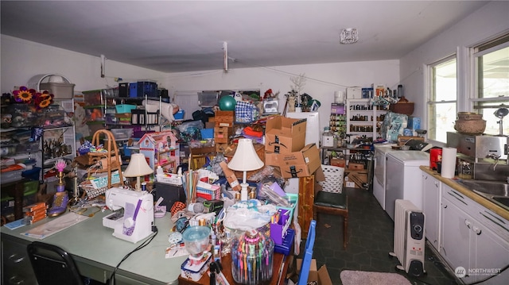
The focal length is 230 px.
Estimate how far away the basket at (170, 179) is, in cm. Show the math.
Edge pixels: (156, 176), (181, 180)
Real size ≈ 22.3 cm
Size in pixels = sqrt((181 - 156)^2 + (180 - 176)^2) = 25 px
Depth = focal length * real size / size in pixels = 230 * 22.3 / 25 = 205.2 cm
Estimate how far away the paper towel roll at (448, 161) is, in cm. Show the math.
Edge pixels: (450, 147), (447, 178)
Real size ≈ 31.1 cm
Size in pixels = sqrt((450 - 447)^2 + (178 - 147)^2) = 31 px
Depth = focal length * real size / size in pixels = 230 * 31.1 / 31 = 230.7 cm
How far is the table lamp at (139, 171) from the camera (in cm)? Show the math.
Edge pixels: (142, 153), (126, 177)
Real size ≈ 25.0 cm
Size in pixels = sqrt((142 - 126)^2 + (177 - 153)^2) = 29 px
Depth = focal length * real size / size in pixels = 230 * 25.0 / 29 = 198.3 cm
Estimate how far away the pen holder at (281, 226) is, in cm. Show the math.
Edge pixels: (282, 208), (276, 244)
Real size ≈ 22.5 cm
Size in pixels = sqrt((282 - 276)^2 + (244 - 208)^2) = 36 px
Depth = focal length * real size / size in pixels = 230 * 22.5 / 36 = 143.8 cm
